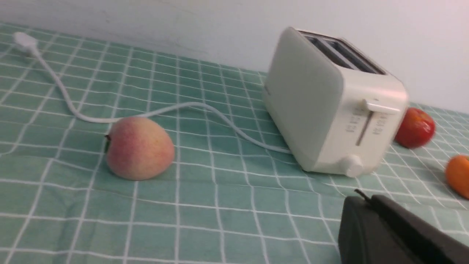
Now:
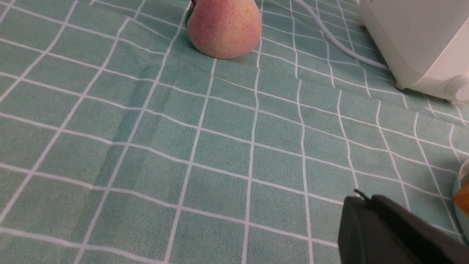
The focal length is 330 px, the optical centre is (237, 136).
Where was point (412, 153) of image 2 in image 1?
[320, 235]
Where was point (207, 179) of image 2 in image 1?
out of view
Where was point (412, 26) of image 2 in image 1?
[302, 121]
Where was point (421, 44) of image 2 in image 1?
[311, 137]
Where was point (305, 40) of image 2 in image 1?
[219, 139]
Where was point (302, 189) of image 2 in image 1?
out of view
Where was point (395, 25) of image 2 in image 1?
[290, 119]
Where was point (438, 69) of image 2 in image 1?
[326, 156]
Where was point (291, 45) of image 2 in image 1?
[206, 148]
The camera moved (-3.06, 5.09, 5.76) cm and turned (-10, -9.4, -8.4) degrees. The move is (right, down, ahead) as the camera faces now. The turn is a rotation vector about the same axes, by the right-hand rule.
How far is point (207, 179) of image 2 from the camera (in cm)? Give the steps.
Same point in image 1: out of view, so can't triangulate
Depth ≈ 23.8 cm
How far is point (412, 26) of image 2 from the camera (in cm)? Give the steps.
Same point in image 1: (302, 121)
Lens distortion: small
Corrected for the turn = (302, 121) rotated by (10, 9.4, 8.4) degrees = (369, 75)
Shift in y = 75 − 26 = 49 px
Pixels from centre = 75 − 136 = -61 px
Depth = (focal length × move down − pixels from centre × move ahead) / shift = (330 × 5.09 − (-61) × 5.76) / 49 = (1679.7 − (-351.36)) / 49 = 2031.06 / 49 = 41.5 cm
